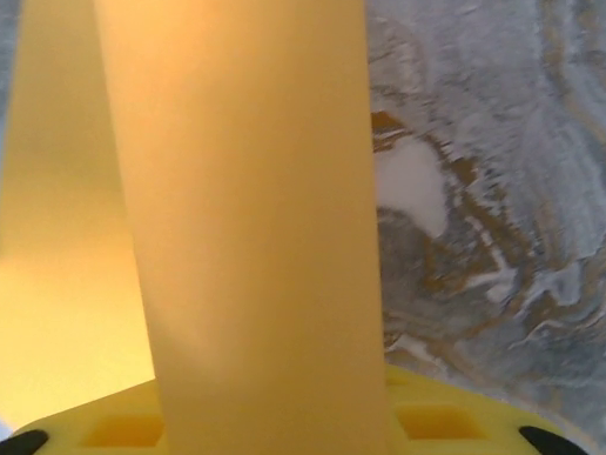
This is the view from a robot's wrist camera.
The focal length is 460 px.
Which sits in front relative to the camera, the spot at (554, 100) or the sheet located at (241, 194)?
The sheet located at (241, 194).

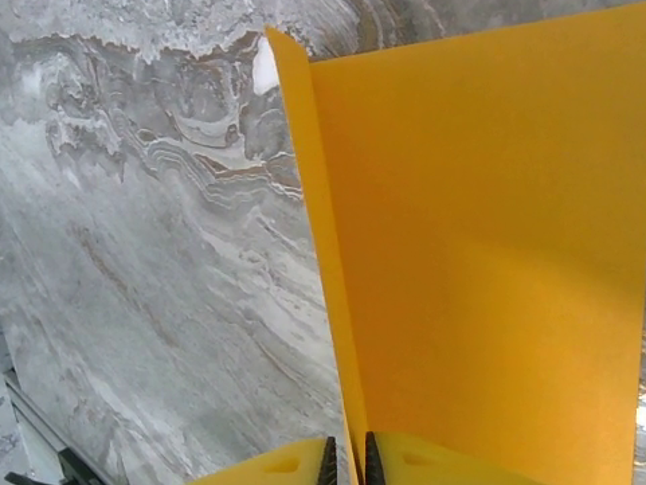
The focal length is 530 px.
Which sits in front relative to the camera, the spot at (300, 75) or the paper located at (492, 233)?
The paper located at (492, 233).

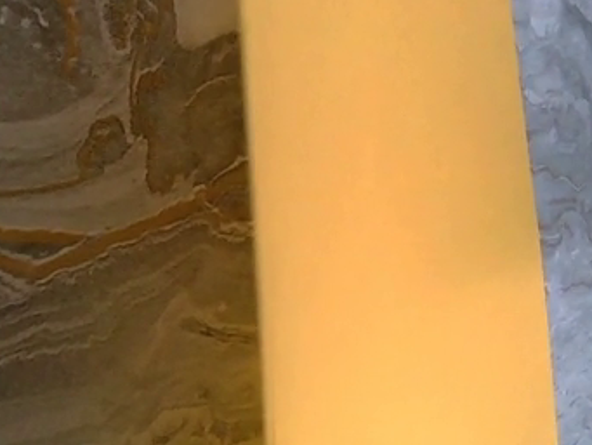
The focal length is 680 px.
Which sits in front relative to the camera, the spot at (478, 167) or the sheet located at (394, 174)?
The sheet located at (394, 174).

